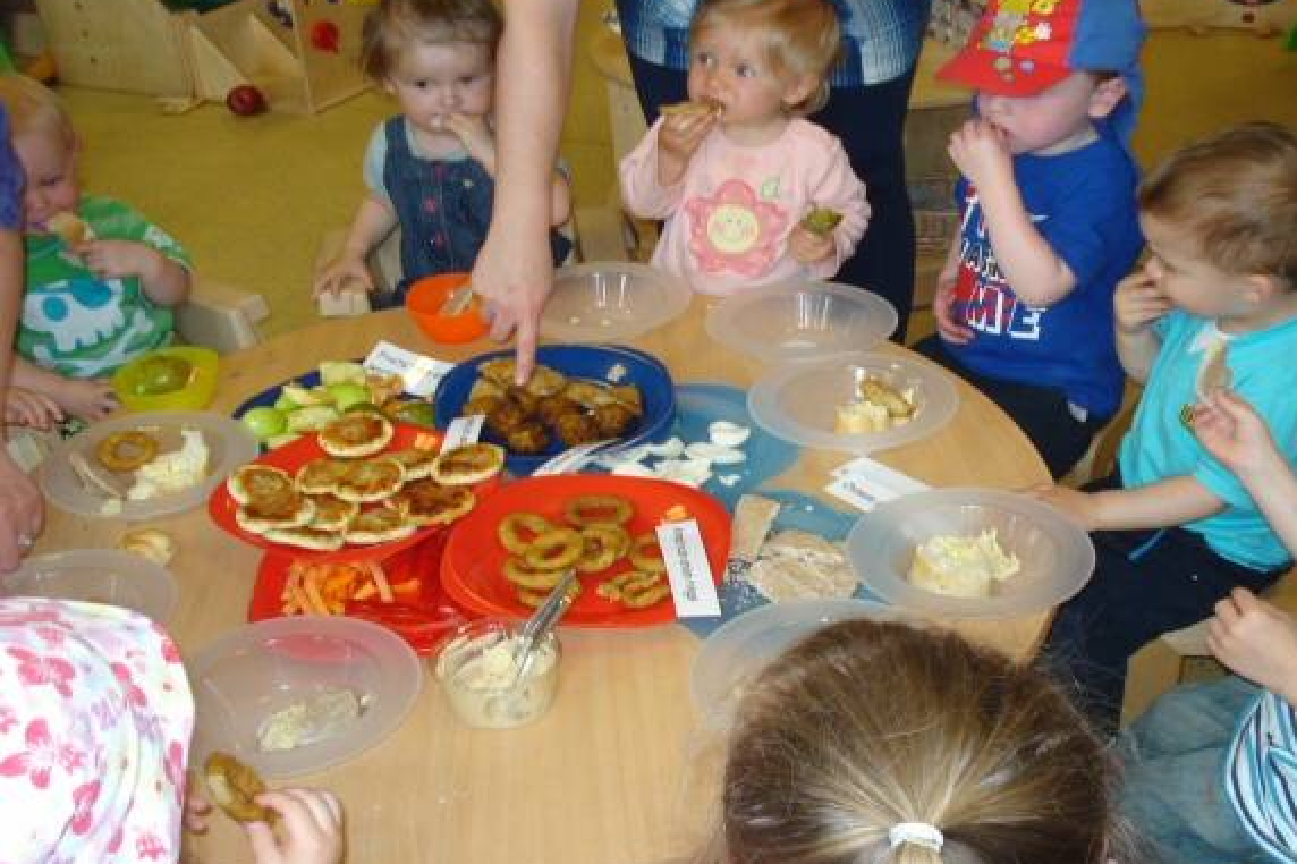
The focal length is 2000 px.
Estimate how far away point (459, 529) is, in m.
1.573
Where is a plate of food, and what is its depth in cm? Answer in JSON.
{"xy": [354, 490], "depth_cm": 157.5}
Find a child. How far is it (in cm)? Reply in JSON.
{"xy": [1200, 345], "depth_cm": 178.2}
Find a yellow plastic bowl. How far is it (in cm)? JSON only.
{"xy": [177, 395], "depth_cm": 177.4}
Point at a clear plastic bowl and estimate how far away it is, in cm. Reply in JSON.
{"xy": [971, 515], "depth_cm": 159.5}
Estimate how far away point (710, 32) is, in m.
2.010
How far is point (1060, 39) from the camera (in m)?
1.870
